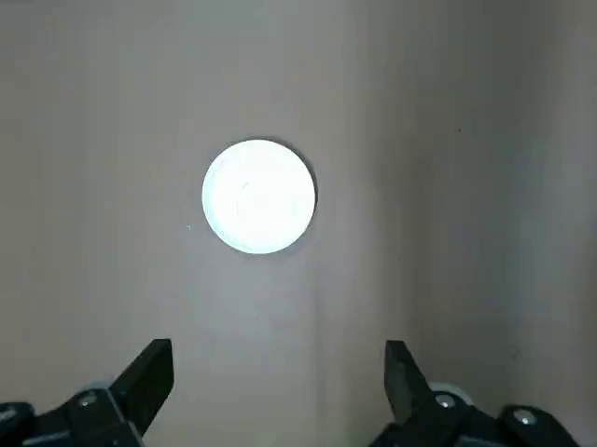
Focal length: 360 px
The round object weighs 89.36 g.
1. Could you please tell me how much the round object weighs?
The round object weighs 89.36 g.
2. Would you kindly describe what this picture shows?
A bright white round object is on a plain greyish surface, with two black gripper fingers reaching in from the bottom corners.
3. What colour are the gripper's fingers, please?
Mostly black
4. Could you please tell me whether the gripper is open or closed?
The gripper is open, with its two fingers spread apart.
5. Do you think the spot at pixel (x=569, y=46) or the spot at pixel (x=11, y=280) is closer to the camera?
the spot at pixel (x=569, y=46)
